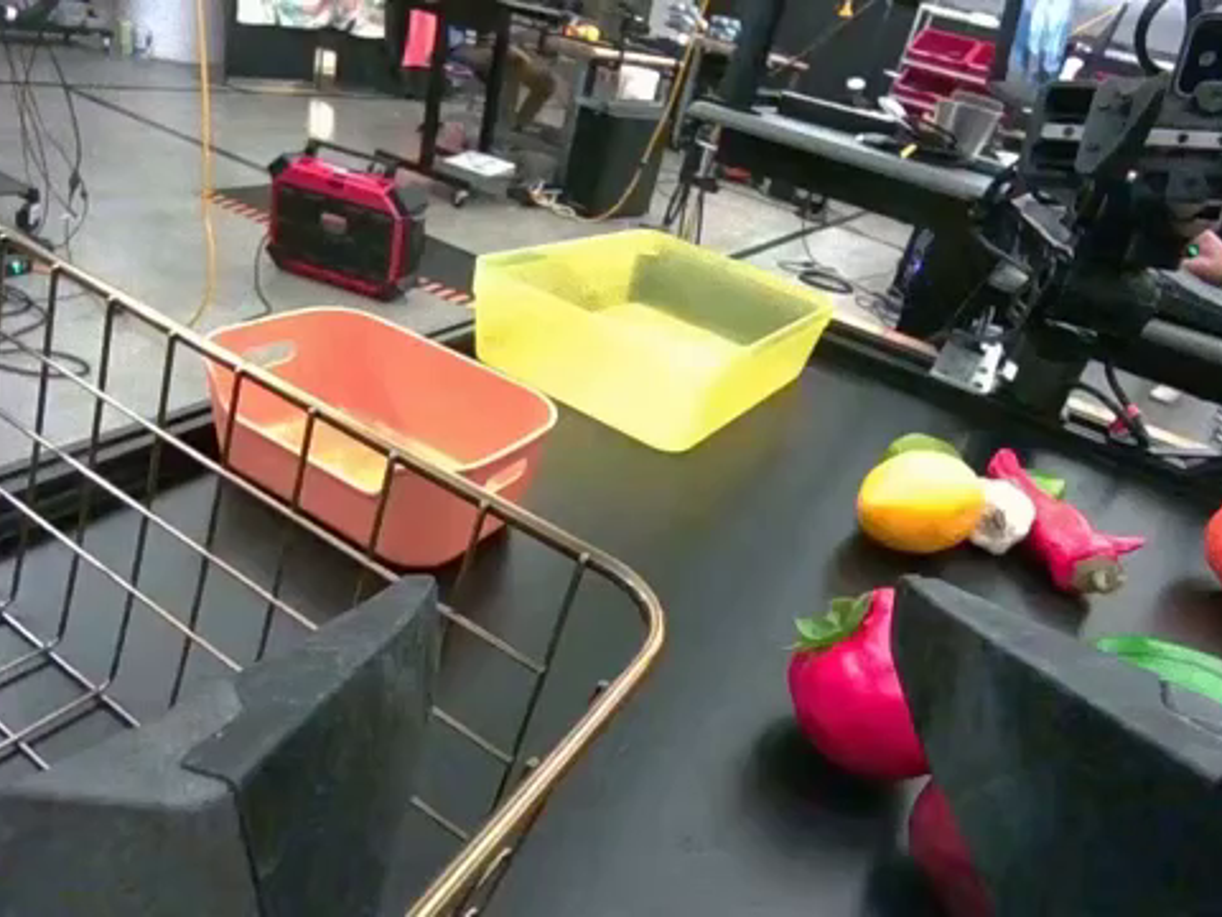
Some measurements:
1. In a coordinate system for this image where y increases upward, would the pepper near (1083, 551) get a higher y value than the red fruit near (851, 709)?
yes
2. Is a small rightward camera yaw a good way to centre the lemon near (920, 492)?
yes
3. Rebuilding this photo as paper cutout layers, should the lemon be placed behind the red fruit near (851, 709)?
yes
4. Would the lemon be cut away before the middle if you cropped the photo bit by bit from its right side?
yes
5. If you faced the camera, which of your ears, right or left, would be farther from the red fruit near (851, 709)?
right
